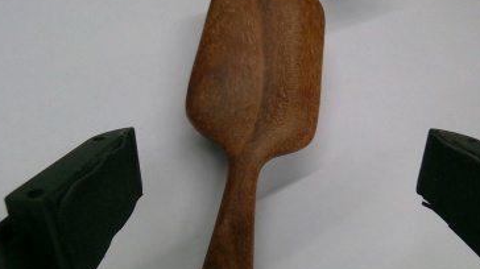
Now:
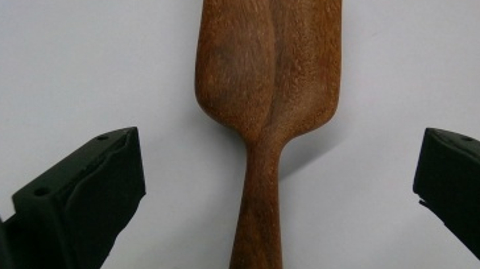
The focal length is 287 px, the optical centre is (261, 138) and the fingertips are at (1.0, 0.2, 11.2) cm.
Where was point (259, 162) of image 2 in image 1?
[240, 175]
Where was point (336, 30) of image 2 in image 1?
[318, 69]
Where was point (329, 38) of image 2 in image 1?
[311, 74]
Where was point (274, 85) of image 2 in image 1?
[261, 106]
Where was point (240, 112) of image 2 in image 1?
[226, 127]
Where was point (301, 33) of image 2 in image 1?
[287, 66]
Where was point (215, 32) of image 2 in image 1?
[211, 55]
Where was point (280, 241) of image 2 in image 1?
[252, 256]
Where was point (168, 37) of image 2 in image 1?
[164, 59]
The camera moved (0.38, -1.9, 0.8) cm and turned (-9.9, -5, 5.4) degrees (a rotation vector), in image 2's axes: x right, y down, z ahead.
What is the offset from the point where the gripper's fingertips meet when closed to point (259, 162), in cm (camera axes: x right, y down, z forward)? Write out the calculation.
Same point in image 1: (240, 175)
Lens distortion: small
With the camera's turn undone = (240, 175) rotated by (9.9, 5, -5.4) degrees = (266, 126)
Disparity in y = 126 − 162 = -36 px
Pixels from centre = 126 − 138 = -12 px
Depth = (focal length × move down − pixels from centre × move ahead) ÷ disparity = (287 × (-1.9) − (-12) × 0.8) ÷ (-36) = (-545.3 − (-9.6)) ÷ (-36) = -535.7 ÷ (-36) = 14.9 cm
Right of the camera = (x − centre x) × depth ÷ focal length = (259 − 261) × 14.9 ÷ 287 = -0.1 cm
Down from the camera = (y − centre y) × depth ÷ focal length = (162 − 138) × 14.9 ÷ 287 = 1.2 cm
From the fingertips = (right, down, depth) − fingertips = (-0.1, 1.2, 14.9) − (1.0, 0.2, 11.2) = (-1.1, 1.0, 3.7) cm
Between the fingers? no
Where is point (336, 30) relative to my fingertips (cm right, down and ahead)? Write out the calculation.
Same point in image 1: (318, 69)
Lens distortion: small
With the camera's turn undone = (318, 69) rotated by (9.9, 5, -5.4) degrees = (339, 5)
Disparity in y = 5 − 30 = -25 px
Pixels from centre = 5 − 138 = -133 px
Depth = (focal length × move down − pixels from centre × move ahead) ÷ disparity = (287 × (-1.9) − (-133) × 0.8) ÷ (-25) = (-545.3 − (-106.4)) ÷ (-25) = -438.9 ÷ (-25) = 17.6 cm
Right of the camera = (x − centre x) × depth ÷ focal length = (336 − 261) × 17.6 ÷ 287 = 4.6 cm
Down from the camera = (y − centre y) × depth ÷ focal length = (30 − 138) × 17.6 ÷ 287 = -6.6 cm
From the fingertips = (right, down, depth) − fingertips = (4.6, -6.6, 17.6) − (1.0, 0.2, 11.2) = (3.6, -6.8, 6.4) cm
Between the fingers? no
